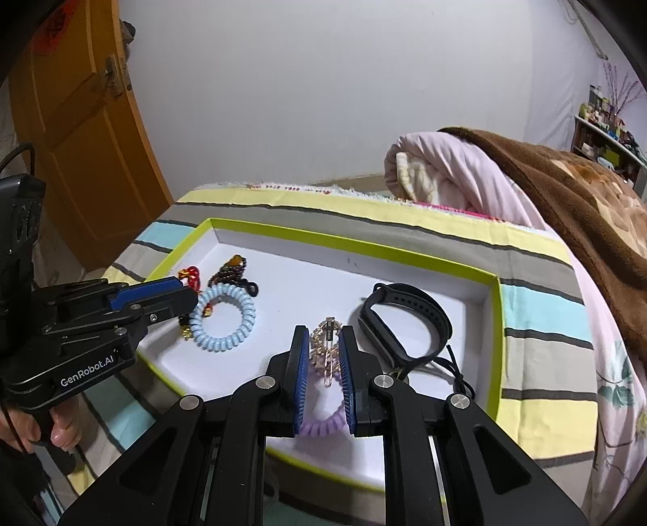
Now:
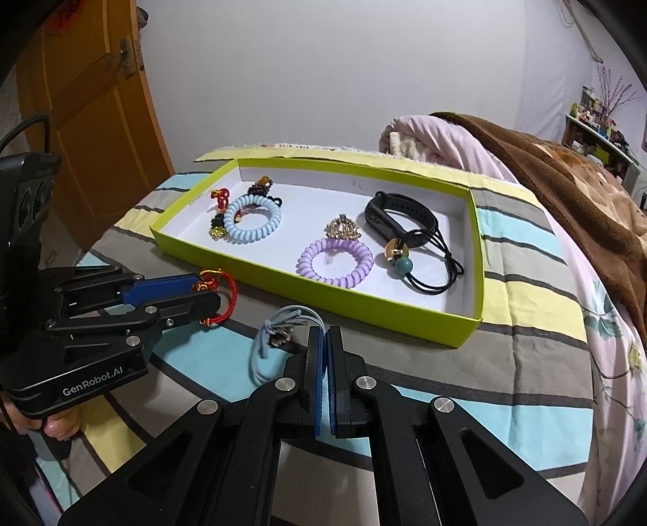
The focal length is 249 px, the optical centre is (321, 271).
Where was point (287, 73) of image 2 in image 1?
[285, 84]
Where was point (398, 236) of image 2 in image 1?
[398, 365]
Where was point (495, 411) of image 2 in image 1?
out of view
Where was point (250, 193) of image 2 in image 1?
[219, 281]
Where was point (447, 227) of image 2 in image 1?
[462, 321]
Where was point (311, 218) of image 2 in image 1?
[293, 317]
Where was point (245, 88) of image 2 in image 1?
[241, 101]
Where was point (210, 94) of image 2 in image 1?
[205, 109]
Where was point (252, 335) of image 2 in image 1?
hidden
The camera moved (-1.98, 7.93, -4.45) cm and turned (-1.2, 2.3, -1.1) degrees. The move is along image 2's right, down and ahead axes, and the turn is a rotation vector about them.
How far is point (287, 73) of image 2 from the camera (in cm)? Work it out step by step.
In image 1: (285, 84)
Lens distortion: too large to triangulate
Depth by eye ≈ 86.9 cm
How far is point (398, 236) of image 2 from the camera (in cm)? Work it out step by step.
In image 1: (398, 365)
Lens distortion: too large to triangulate
Depth by eye ≈ 18.1 cm
